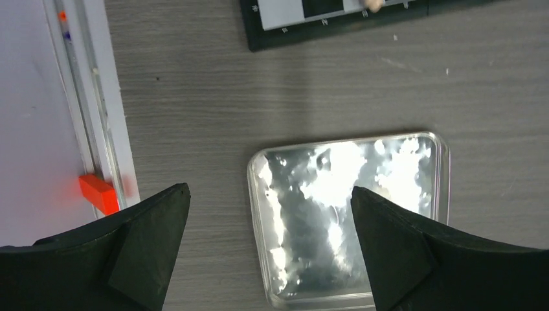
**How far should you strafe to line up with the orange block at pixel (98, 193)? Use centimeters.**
Measured left/right from the fingertips, the orange block at pixel (98, 193) sits 17.3cm to the left.

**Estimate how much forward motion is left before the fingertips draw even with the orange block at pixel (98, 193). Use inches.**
Along the tool axis, the orange block at pixel (98, 193) sits beyond the tool tip by 2.7in.

